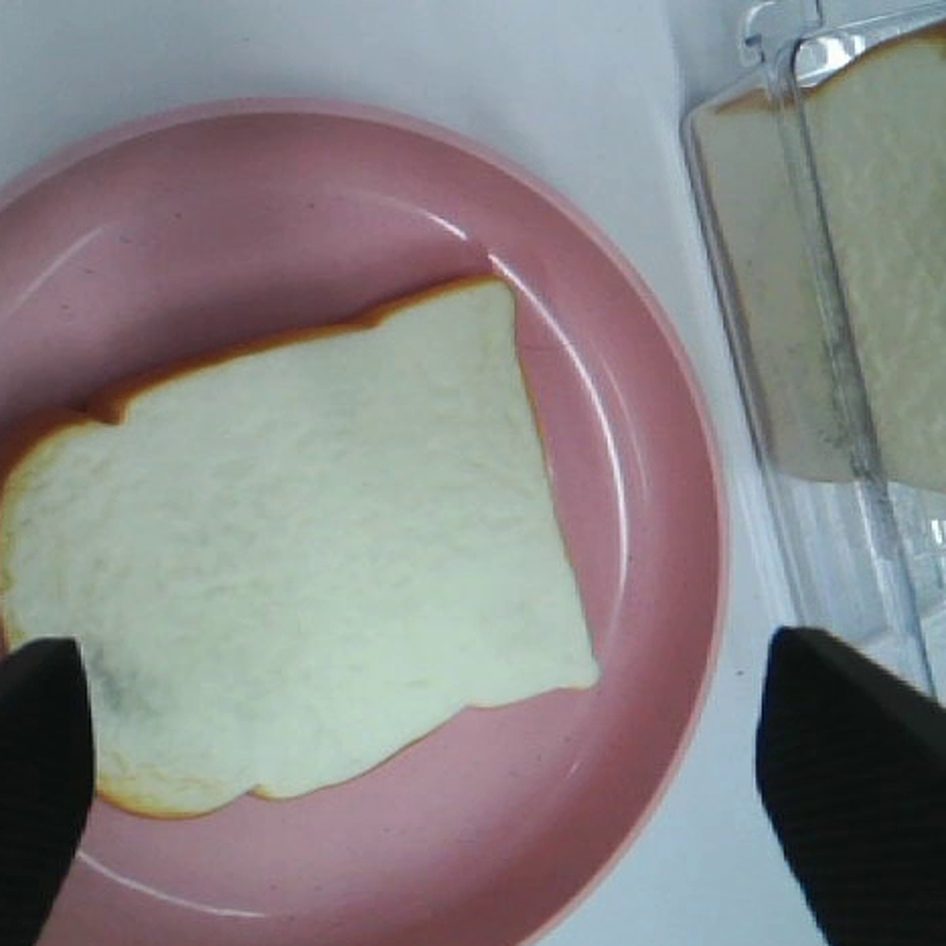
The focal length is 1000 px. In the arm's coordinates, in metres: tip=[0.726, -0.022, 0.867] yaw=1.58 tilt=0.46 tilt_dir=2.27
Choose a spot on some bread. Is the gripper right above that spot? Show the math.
Bread: at (298, 558)
Where the gripper would land: (247, 551)
Offset right in the image ≈ 0.012 m
Offset up in the image ≈ -0.002 m
Image right, in the arm's axes = (cos(yaw), sin(yaw)) = (cos(1.58), sin(1.58)) = (-0.009, 1.000)
Image up, in the arm's axes = (-sin(yaw), cos(yaw)) = (-1.000, -0.009)
Move = offset right × image right + offset up × image up = 0.012 × (-0.009, 1.000) + (-0.002) × (-1.000, -0.009) = (0.002, 0.012) m
Target = tip + move = (0.726, -0.022) + (0.002, 0.012) = (0.728, -0.010) m
Length of the move = √(0.002² + 0.012²) = 0.012 m
Lined up (within 0.02 m)? 0.012 < 0.02, so yes
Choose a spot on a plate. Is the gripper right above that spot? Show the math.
Plate: at (205, 227)
Where the gripper would land: (247, 551)
Offset right in the image ≈ -0.005 m
Offset up in the image ≈ 0.071 m
Image right, in the arm's axes = (cos(yaw), sin(yaw)) = (cos(1.58), sin(1.58)) = (-0.009, 1.000)
Image up, in the arm's axes = (-sin(yaw), cos(yaw)) = (-1.000, -0.009)
Move = offset right × image right + offset up × image up = -0.005 × (-0.009, 1.000) + 0.071 × (-1.000, -0.009) = (-0.071, -0.006) m
Target = tip + move = (0.726, -0.022) + (-0.071, -0.006) = (0.655, -0.028) m
Length of the move = √((-0.071)² + (-0.006)²) = 0.071 m
Lined up (within 0.02 m)? 0.071 ≥ 0.02, so no
